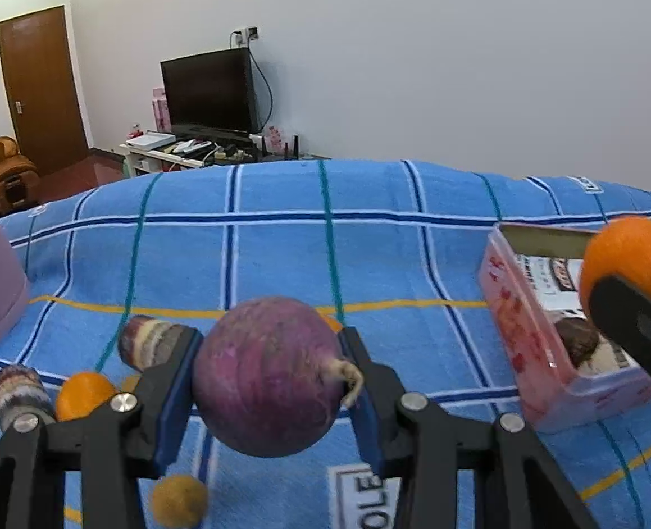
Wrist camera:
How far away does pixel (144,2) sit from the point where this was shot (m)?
Approximately 1.716 m.
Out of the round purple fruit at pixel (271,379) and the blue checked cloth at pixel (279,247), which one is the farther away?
The blue checked cloth is further away.
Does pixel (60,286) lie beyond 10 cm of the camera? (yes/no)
yes
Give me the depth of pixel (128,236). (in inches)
It's about 10.0 in away.
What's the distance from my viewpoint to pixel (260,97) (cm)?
Around 162.9 cm.
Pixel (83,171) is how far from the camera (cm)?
It's 299.1 cm away.
